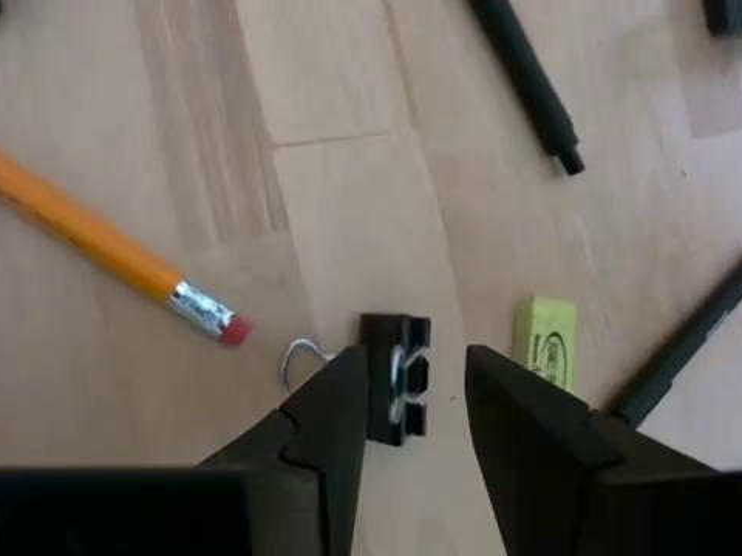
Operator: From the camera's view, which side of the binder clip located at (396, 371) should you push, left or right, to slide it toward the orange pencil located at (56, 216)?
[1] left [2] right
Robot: [2] right
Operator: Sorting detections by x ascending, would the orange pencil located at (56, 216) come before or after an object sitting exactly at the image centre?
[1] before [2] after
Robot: [1] before
